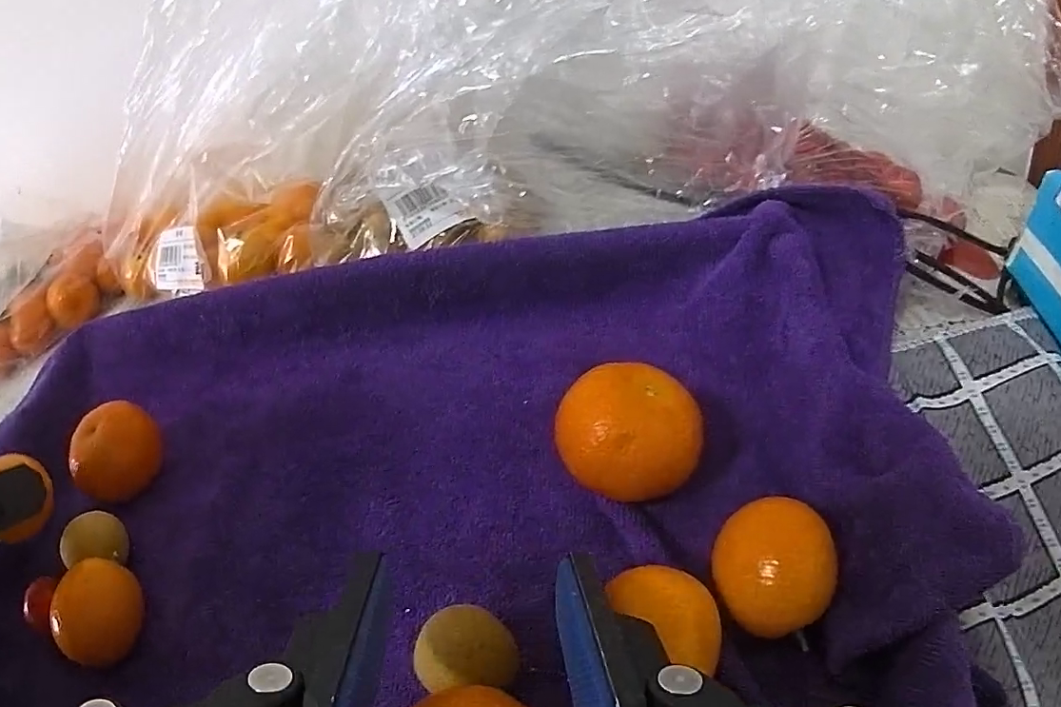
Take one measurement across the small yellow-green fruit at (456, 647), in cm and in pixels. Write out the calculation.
Actual span ≈ 2.3 cm
Opposite edges: (413, 650), (516, 645)
Span in pixels = √((516 - 413)² + (650 - 645)²) = 103 px
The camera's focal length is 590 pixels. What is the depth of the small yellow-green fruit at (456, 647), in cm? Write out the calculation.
Distance from the camera = focal length × actual span / span in pixels = 590 × 2.3 / 103 = 13.2 cm
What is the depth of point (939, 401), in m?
0.156
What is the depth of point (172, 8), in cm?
21.8
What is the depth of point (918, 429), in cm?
11.4
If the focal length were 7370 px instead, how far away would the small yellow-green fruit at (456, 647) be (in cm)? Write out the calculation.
Distance from the camera = focal length × actual span / span in pixels = 7370 × 2.3 / 103 = 164.6 cm
